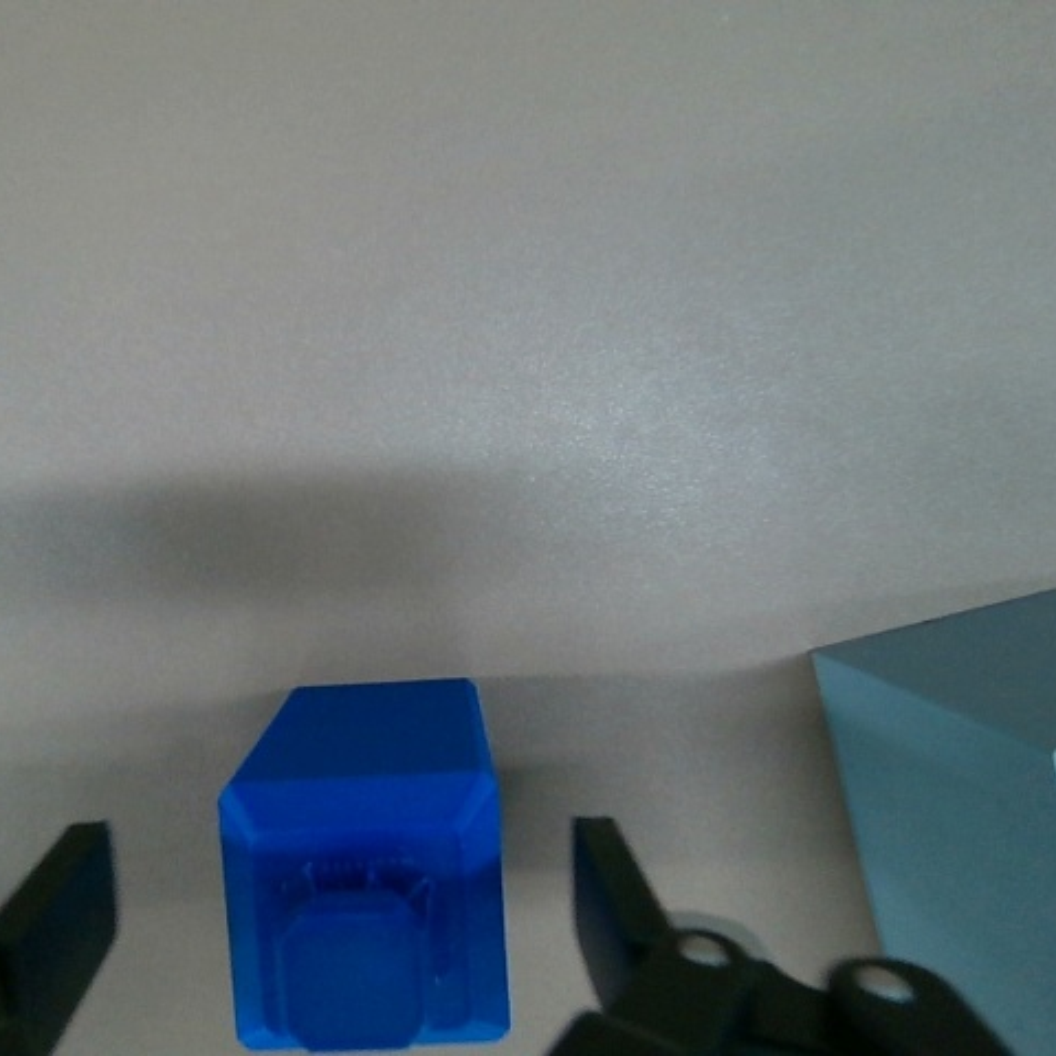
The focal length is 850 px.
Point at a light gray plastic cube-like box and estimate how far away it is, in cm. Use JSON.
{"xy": [962, 716], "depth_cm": 14.5}
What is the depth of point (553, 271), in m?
0.202
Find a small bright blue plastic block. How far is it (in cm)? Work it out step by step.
Location: (361, 812)
Opposite edges: (225, 873), (499, 860)
Apparent size = sqrt((499 - 225)**2 + (873 - 860)**2) = 274 px
True size ~ 4.5 cm
Depth = focal length * true size / apparent size = 850 * 4.5 / 274 = 14.0 cm
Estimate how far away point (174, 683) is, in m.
0.208
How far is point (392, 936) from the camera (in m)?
0.125
